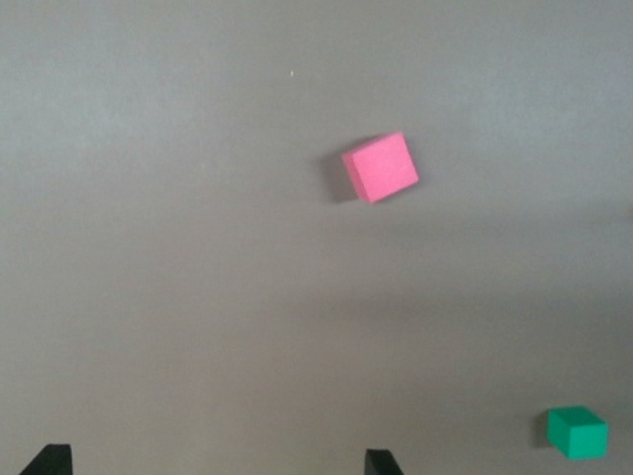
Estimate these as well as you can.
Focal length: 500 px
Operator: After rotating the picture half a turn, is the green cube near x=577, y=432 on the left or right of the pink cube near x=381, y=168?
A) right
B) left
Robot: B)
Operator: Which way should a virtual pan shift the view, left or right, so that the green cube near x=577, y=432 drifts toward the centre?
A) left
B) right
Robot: B)
